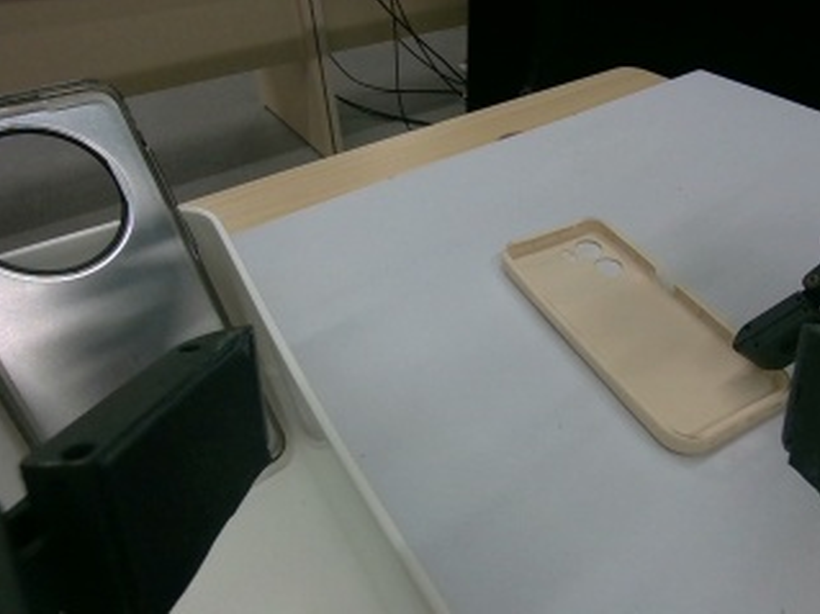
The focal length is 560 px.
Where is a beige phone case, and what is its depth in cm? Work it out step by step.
Pixel: (646, 335)
Edge pixels: (522, 241), (748, 428)
Span in pixels = sqrt((748 - 522)**2 + (428 - 241)**2) = 293 px
Real span ~ 17.1 cm
Distance = focal length * real span / span in pixels = 560 * 17.1 / 293 = 32.7 cm
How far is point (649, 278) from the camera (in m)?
0.346
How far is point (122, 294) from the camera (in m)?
0.214
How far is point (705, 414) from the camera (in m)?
0.269
